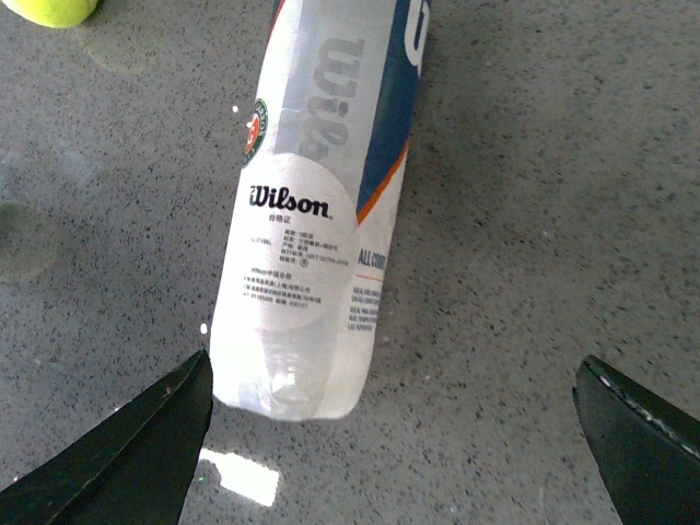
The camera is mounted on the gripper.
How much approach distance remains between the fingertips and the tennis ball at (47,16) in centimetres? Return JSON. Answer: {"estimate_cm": 26.9}
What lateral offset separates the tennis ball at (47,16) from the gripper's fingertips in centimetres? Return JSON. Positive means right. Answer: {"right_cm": -21.9}
